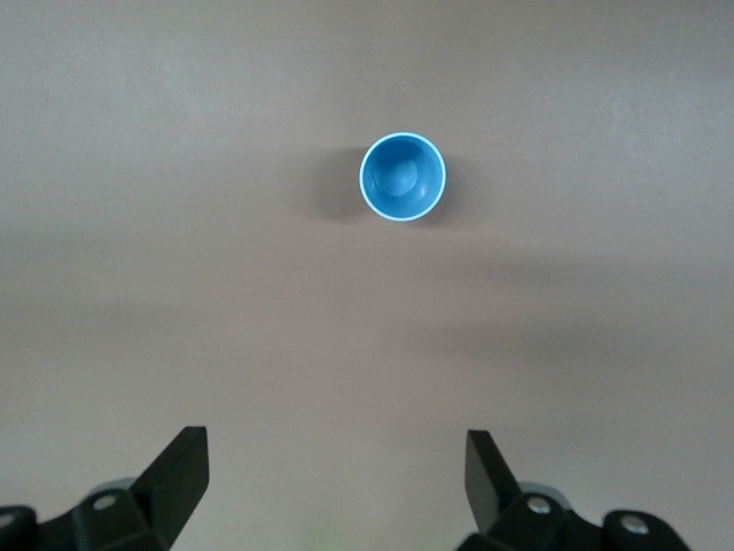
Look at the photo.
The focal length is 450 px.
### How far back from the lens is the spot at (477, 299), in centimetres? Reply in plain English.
The spot at (477, 299) has a depth from the camera of 53.8 cm.

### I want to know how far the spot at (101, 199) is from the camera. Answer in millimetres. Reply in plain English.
The distance from the camera to the spot at (101, 199) is 505 mm.

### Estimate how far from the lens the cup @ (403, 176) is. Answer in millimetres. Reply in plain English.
From the viewpoint of this photo, the cup @ (403, 176) is 503 mm away.

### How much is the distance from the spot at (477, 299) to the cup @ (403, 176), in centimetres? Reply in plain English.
The cup @ (403, 176) lies at a distance from the spot at (477, 299) of about 17.2 cm.

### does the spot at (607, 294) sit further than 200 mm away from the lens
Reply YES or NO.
YES

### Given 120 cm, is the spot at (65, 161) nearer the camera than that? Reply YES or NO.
YES

